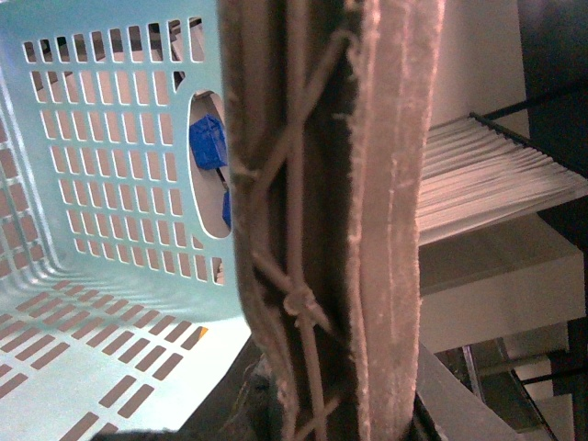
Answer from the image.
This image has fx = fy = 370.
**Question:** Depth estimate for the spot at (95, 33), please. Report lengths in cm. Roughly is fine. Tell me briefly.
**Answer:** Its depth is about 25 cm.

**Question:** Depth to the spot at (39, 254), please. Report lengths in cm. Roughly is fine. Tell me briefly.
**Answer:** Roughly 34 cm from the viewpoint.

**Question:** Please compute the straight-line distance between the spot at (185, 160) and the spot at (95, 33). Report lengths in cm. Roughly is fine. Tell me briefly.
**Answer:** It comes to 10 cm.

**Question:** I need the actual distance from the spot at (90, 315) to the spot at (39, 254), not the on-screen one. Report lengths in cm. Roughly is fine. Tell me briefly.
**Answer:** About 9 cm, straight-line.

**Question:** When you look at this photo, can you tell me which of the two, the spot at (66, 192) or the spot at (185, 160), is positioned farther away from the camera that took it? Tell me briefly.
**Answer:** The spot at (66, 192) sits farther back.

